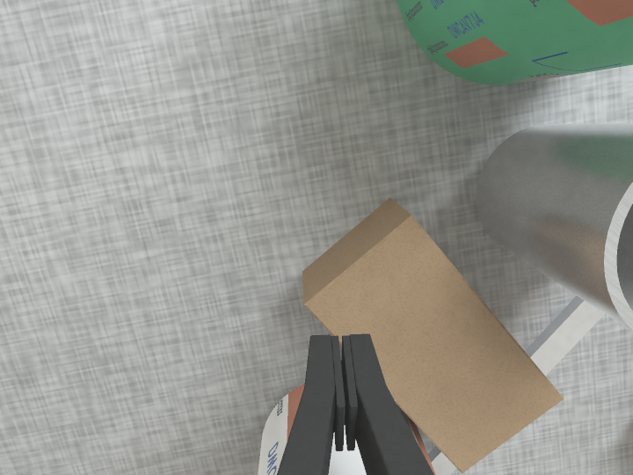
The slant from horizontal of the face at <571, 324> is 0 degrees.
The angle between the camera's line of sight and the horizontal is 76 degrees.
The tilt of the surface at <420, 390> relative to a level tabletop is 0 degrees.
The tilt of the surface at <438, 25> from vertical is 0 degrees.
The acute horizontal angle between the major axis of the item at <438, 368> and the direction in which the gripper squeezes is 50 degrees.
